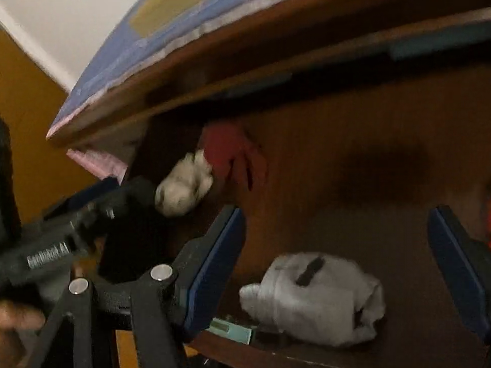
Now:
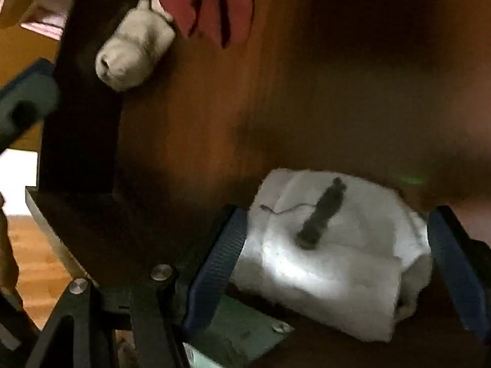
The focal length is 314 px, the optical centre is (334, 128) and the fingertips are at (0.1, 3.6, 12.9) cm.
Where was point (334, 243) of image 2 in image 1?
[318, 283]
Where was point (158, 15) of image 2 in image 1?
[201, 166]
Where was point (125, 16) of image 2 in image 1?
[176, 164]
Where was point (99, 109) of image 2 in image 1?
[151, 234]
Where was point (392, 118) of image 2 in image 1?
[354, 224]
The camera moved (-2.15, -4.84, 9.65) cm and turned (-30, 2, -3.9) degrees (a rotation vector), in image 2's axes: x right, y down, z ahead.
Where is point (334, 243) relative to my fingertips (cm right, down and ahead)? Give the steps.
Same point in image 1: (318, 283)
Lens distortion: too large to triangulate
Depth by eye ≈ 12.1 cm
Right of the camera ≈ 0.0 cm
Down from the camera ≈ 4.7 cm
Offset = (right, down, depth) - fingertips = (0.0, 4.7, 12.1) - (0.1, 3.6, 12.9) = (-0.1, 1.1, -0.8) cm
If I closed now, would that point be between the fingertips? yes
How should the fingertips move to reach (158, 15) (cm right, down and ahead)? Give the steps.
Same point in image 1: (201, 166)
Lens distortion: too large to triangulate
Depth by eye ≈ 21.2 cm
Right of the camera ≈ -14.2 cm
Down from the camera ≈ -9.1 cm
Offset = (right, down, depth) - fingertips = (-14.2, -9.1, 21.2) - (0.1, 3.6, 12.9) = (-14.3, -12.7, 8.3) cm
If I closed now, would that point be between the fingertips? no
